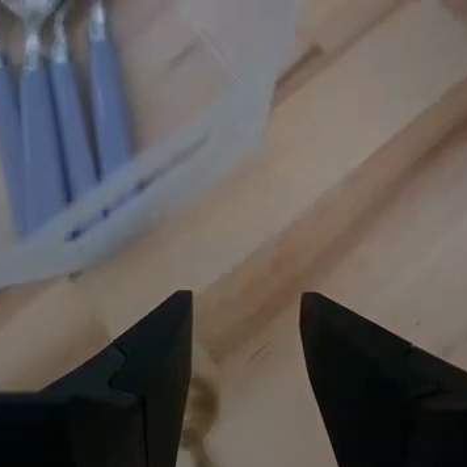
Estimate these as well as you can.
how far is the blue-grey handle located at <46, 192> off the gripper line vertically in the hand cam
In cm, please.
Up 1.3 centimetres
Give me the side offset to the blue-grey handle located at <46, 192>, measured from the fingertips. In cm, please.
Left 8.2 centimetres
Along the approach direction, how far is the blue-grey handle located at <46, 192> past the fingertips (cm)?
8.1 centimetres
